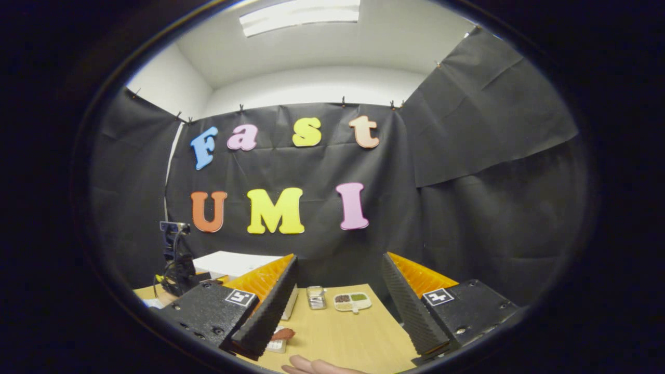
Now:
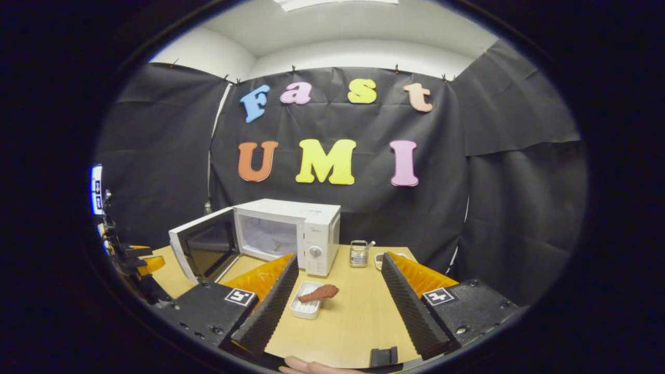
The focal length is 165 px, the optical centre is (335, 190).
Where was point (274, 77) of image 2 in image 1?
[222, 117]
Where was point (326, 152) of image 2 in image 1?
[274, 203]
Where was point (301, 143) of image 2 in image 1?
[249, 194]
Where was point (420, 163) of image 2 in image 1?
[368, 204]
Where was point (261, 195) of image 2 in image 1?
[217, 246]
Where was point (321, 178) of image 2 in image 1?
[271, 229]
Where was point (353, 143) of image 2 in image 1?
[300, 191]
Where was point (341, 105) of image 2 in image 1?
[286, 149]
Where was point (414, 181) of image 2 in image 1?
[364, 222]
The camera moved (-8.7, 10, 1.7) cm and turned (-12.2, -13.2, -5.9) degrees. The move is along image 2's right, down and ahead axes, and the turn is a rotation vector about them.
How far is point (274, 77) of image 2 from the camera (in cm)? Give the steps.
Same point in image 1: (222, 117)
Lens distortion: too large to triangulate
Estimated depth ≈ 97.0 cm
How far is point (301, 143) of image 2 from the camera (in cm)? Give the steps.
Same point in image 1: (249, 194)
Lens distortion: too large to triangulate
Estimated depth ≈ 98.9 cm
